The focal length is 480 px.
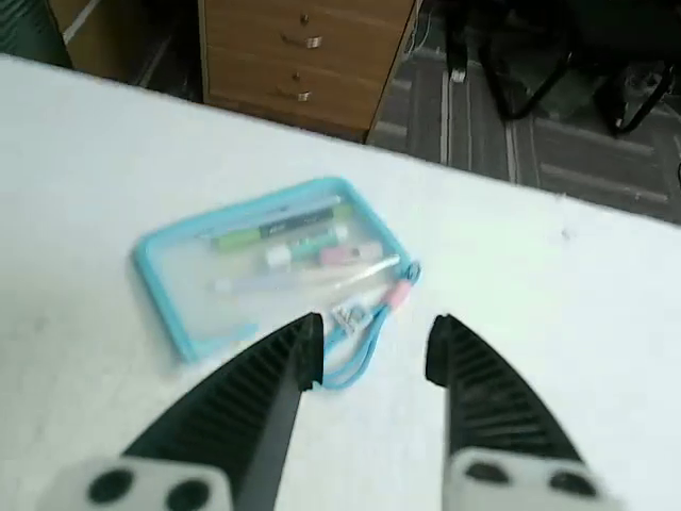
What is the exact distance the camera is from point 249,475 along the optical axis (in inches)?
3.15

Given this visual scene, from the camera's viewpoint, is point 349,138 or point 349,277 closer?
point 349,277

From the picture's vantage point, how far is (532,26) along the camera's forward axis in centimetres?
218.4

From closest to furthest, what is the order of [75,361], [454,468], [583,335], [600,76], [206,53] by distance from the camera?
1. [454,468]
2. [75,361]
3. [583,335]
4. [206,53]
5. [600,76]

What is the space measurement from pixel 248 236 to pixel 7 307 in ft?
0.634

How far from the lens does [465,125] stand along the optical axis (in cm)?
182.3

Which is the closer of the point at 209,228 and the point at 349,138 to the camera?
the point at 209,228

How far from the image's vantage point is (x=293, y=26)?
1304mm

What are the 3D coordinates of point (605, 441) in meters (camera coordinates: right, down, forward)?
(0.223, 0.162, 0.421)

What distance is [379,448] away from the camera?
0.371m

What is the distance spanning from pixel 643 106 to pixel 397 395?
6.574 ft

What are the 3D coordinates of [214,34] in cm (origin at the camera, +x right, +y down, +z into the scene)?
(-38.3, -61.9, 134.8)

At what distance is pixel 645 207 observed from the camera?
1.792 m

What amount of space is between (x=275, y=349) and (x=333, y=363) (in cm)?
28.9

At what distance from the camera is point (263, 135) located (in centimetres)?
52.3

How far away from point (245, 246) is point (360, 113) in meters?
1.194

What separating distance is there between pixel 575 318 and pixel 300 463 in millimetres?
308

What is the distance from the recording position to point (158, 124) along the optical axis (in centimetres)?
49.8

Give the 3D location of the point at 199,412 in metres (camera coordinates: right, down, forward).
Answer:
(-0.029, 0.030, 0.093)

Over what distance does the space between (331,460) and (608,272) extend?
36.9 centimetres

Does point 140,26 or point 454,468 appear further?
point 140,26

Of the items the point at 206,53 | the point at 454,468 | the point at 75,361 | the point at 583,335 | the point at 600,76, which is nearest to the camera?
the point at 454,468

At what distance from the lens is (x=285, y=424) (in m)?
0.106
